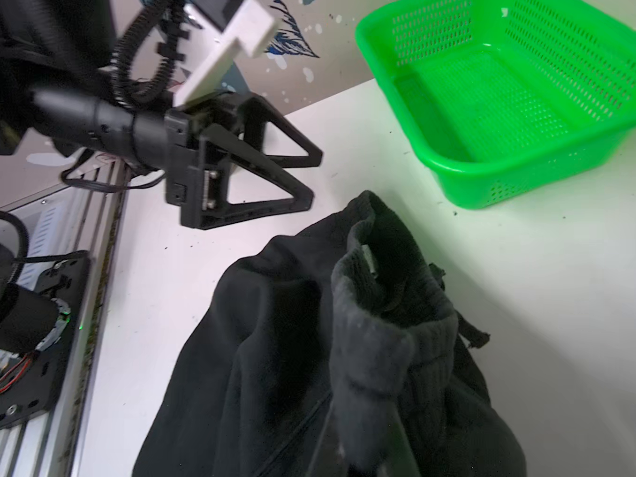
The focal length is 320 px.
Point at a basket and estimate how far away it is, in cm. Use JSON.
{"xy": [464, 168], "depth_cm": 28.2}
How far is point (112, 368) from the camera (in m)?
0.355
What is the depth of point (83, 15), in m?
0.188
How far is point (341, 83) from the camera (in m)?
0.637
